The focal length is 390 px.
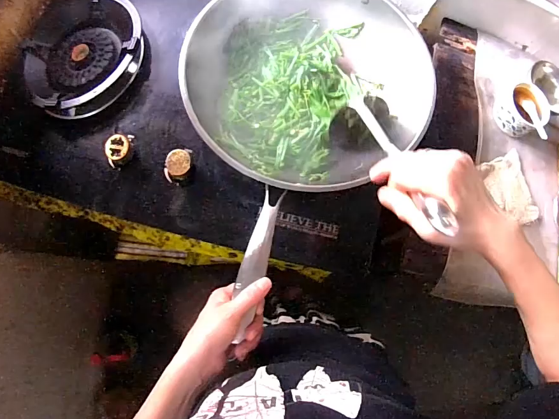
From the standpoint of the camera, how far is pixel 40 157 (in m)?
0.613

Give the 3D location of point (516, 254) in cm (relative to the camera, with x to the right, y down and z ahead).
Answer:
(21.5, 4.3, 31.0)

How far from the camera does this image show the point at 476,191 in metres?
0.312

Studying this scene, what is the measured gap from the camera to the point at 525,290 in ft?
1.017

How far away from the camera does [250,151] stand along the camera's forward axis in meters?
0.531

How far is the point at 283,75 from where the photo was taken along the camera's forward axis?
1.842ft

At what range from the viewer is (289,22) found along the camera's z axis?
1.884ft

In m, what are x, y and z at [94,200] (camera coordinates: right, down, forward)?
(-0.331, -0.015, 0.643)

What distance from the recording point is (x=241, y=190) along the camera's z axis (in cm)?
60.7

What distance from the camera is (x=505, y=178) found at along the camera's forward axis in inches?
23.34

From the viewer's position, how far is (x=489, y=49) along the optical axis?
0.642 m

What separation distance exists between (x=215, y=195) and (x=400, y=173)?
34.2cm

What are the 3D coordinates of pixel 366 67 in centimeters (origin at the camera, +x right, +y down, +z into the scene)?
(13.3, -22.6, 58.1)

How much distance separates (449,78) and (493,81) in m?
0.094
